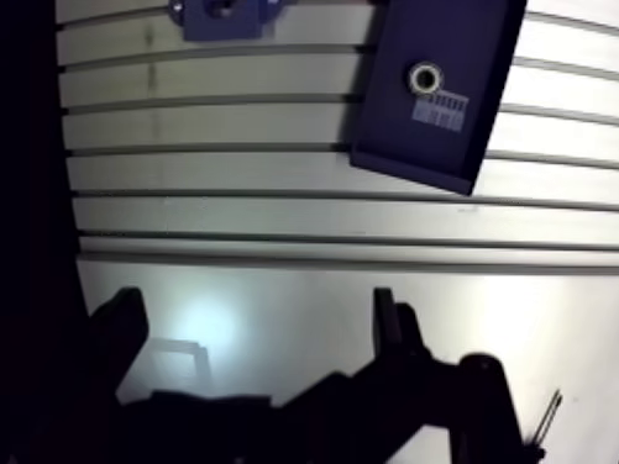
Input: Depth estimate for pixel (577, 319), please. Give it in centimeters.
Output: It's about 50.3 cm away.
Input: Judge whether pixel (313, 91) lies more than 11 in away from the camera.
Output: yep
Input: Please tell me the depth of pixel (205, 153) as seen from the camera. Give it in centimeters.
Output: Roughly 49.0 cm from the viewpoint.
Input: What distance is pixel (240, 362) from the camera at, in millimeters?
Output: Approximately 567 mm.
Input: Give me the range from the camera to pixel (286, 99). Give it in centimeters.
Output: That's 46.8 cm.
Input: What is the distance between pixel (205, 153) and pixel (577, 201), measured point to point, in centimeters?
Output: Around 41.2 cm.
